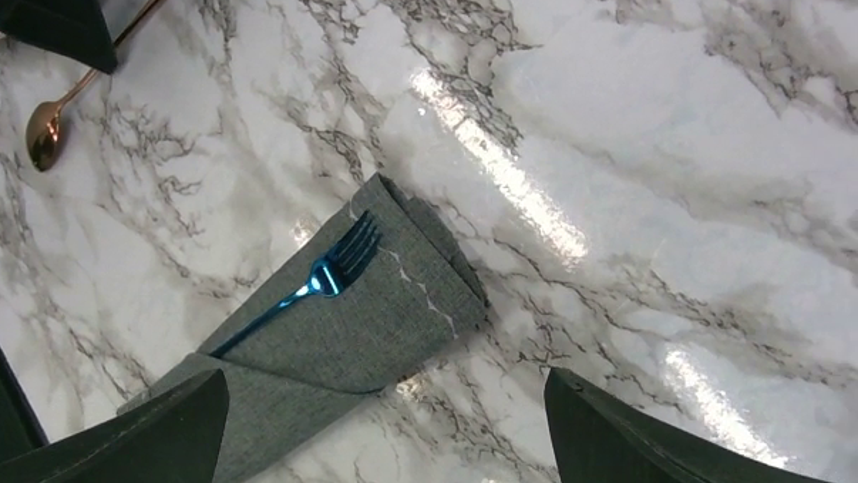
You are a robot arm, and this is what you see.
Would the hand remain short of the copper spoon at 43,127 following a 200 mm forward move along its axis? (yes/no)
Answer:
yes
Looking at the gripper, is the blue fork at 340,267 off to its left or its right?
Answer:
left
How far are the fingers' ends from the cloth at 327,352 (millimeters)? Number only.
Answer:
158
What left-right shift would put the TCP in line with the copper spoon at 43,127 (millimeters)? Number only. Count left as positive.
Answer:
256
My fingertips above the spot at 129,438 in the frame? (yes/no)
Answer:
yes
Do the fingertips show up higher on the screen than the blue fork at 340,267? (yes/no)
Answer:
no
